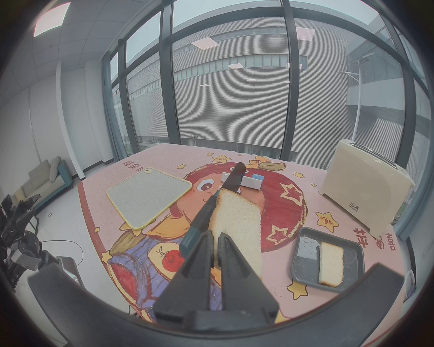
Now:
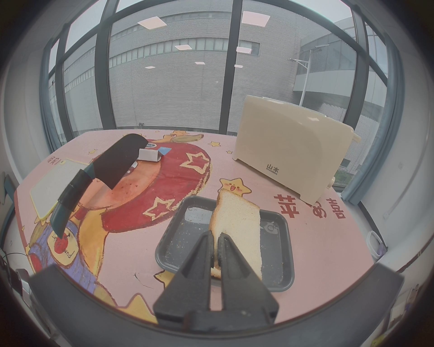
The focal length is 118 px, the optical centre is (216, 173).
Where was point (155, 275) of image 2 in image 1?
[287, 287]
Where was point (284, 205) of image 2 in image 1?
[359, 238]
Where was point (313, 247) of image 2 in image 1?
out of view
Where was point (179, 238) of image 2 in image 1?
[301, 259]
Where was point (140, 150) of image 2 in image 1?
[243, 177]
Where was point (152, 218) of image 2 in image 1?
[275, 243]
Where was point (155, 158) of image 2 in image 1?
[258, 187]
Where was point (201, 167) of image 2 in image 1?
[298, 199]
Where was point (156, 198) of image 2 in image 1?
[273, 225]
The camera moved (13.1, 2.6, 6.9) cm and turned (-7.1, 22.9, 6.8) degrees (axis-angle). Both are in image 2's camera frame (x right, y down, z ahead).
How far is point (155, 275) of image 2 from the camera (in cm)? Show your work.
Same point in image 1: (287, 287)
Lens distortion: too large to triangulate
Estimated depth ≈ 9.6 cm
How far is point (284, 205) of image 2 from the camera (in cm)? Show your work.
Same point in image 1: (359, 238)
Lens distortion: too large to triangulate
Estimated depth ≈ 19.6 cm
